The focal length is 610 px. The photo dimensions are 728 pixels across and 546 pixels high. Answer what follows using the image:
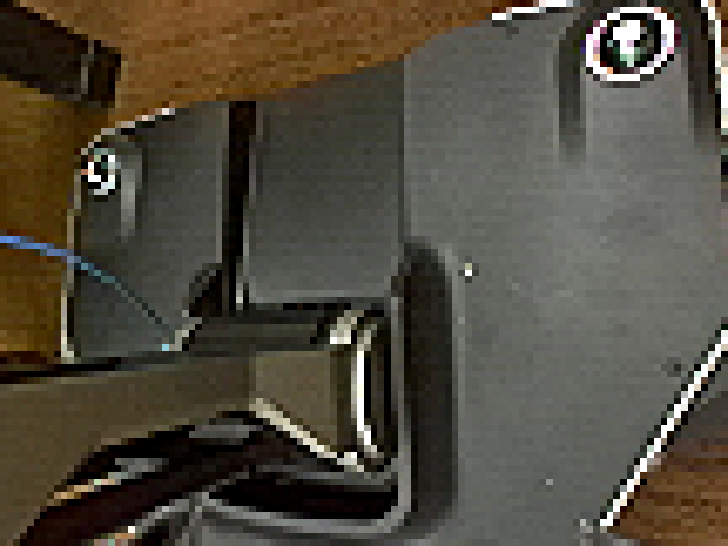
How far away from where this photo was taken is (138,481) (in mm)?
292

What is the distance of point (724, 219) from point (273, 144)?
1.343ft

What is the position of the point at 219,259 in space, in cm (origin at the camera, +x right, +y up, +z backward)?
(-14.4, 1.3, -59.5)

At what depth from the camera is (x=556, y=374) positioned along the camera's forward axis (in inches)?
17.62

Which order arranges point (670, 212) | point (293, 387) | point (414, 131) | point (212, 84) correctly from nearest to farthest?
point (293, 387) < point (670, 212) < point (414, 131) < point (212, 84)

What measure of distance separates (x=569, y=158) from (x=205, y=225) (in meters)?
0.345

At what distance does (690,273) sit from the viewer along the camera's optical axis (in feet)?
1.402

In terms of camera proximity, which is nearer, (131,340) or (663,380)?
(663,380)

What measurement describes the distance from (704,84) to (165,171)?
0.492 m

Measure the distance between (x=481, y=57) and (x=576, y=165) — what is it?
0.390ft

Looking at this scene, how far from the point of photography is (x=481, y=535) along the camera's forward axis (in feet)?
1.466

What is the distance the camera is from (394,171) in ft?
1.844

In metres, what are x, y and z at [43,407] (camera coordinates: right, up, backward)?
(-0.122, -0.051, -0.221)

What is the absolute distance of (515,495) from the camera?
44.3 centimetres

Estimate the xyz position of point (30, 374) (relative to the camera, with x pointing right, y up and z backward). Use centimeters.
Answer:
(-13.6, -4.1, -23.6)

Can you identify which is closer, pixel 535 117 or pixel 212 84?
pixel 535 117

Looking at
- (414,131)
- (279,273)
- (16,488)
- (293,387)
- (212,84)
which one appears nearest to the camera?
(16,488)

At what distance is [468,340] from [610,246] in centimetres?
12.0

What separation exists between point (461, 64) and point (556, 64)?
7.4cm

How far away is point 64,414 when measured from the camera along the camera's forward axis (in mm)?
229

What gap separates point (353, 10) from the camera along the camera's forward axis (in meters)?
0.792

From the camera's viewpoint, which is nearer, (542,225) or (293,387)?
(293,387)

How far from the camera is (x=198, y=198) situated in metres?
0.620
